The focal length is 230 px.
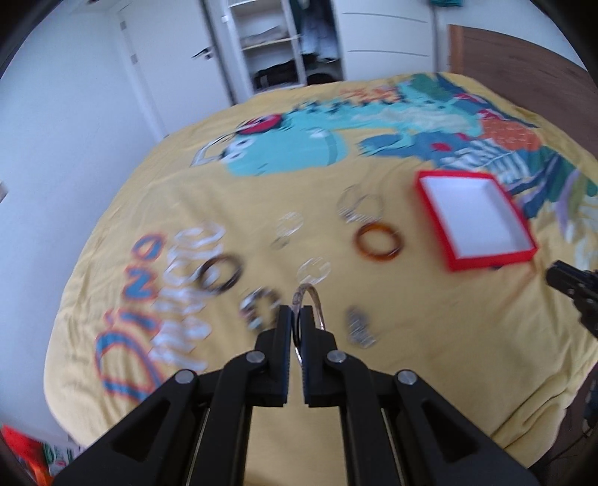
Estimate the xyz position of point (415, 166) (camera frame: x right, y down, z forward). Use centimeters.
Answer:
(26.5, -19.0, 43.5)

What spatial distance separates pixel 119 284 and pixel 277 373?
49.2 cm

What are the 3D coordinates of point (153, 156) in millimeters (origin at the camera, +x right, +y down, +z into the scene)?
(-675, -451, 862)

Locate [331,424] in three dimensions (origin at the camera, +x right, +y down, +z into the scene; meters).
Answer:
(0.039, 0.189, 0.198)

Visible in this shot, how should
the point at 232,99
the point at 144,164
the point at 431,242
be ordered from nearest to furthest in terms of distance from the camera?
the point at 431,242, the point at 144,164, the point at 232,99

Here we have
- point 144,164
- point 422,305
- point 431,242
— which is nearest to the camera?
point 422,305

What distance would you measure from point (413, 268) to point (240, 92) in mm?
2025

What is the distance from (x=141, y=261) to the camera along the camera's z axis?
0.410 meters

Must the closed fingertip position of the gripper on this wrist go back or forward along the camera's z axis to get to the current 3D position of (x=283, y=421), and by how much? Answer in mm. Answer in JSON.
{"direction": "forward", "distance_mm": 76}

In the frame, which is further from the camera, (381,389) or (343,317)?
(343,317)

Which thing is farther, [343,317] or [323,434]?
[343,317]

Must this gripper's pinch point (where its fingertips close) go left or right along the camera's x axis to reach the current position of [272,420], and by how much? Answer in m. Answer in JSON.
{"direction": "left", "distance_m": 0.026}

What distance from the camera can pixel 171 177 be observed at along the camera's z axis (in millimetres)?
626

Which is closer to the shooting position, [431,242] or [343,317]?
[343,317]

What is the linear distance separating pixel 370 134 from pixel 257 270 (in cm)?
48.6

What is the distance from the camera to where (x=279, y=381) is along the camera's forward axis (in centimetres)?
6.6

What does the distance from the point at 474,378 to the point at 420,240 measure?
0.226m

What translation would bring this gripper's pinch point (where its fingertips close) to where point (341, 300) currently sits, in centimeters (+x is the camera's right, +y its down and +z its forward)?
(6.1, 2.9, 16.6)

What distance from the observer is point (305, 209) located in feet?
1.358

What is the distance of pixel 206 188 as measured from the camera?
522 mm

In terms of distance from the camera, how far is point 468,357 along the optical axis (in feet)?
0.675

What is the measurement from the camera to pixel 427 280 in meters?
0.286

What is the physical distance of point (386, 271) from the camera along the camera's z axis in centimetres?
31.1

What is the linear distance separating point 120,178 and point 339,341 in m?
2.004

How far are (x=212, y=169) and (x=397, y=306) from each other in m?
0.566

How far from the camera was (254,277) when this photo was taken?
0.345 meters

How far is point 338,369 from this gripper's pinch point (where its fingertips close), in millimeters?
64
